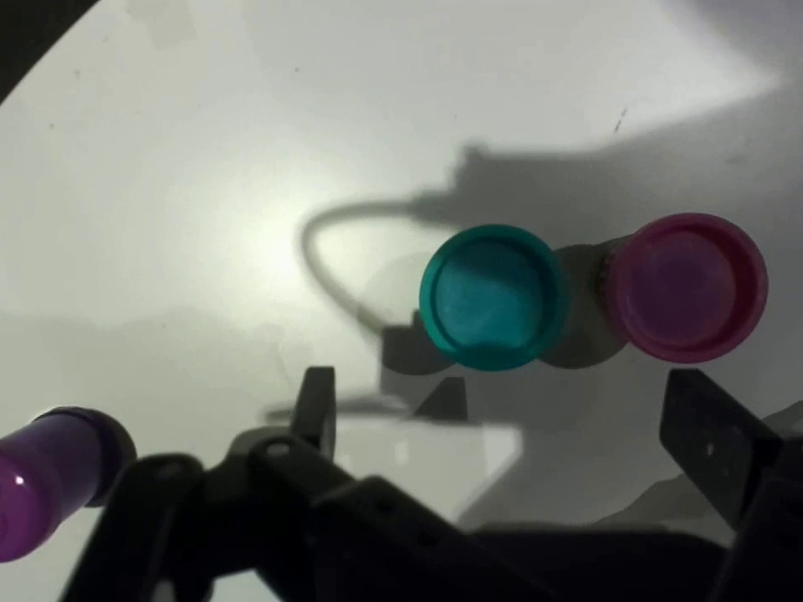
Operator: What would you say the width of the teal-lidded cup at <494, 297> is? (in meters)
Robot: Around 0.051m across.
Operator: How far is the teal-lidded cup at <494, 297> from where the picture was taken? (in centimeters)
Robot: It's 21.5cm away.
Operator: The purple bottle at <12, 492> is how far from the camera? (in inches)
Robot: It's roughly 8.9in from the lens.
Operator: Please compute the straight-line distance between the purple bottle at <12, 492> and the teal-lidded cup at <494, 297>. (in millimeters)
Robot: Estimated: 191mm.
